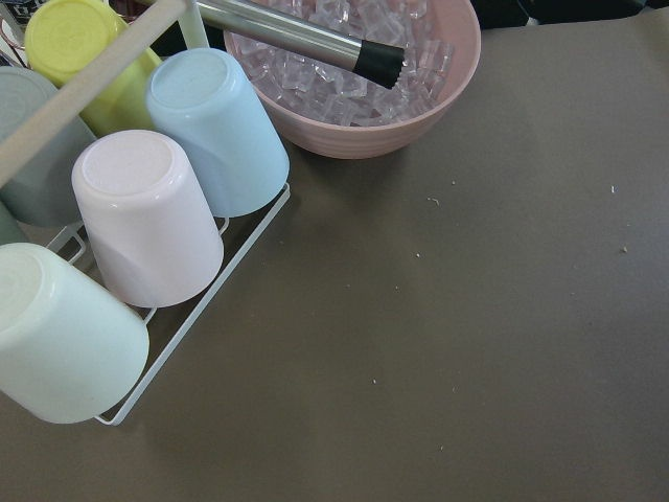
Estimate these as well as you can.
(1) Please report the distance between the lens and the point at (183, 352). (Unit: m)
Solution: The depth is 0.366 metres.
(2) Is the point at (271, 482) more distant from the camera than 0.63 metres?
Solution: No
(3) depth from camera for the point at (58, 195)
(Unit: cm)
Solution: Looks like 28.9 centimetres.
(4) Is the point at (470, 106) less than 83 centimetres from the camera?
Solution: Yes
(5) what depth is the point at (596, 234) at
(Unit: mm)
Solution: Estimated at 424 millimetres.
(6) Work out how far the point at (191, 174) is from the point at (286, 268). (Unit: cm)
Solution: About 15.4 centimetres, straight-line.
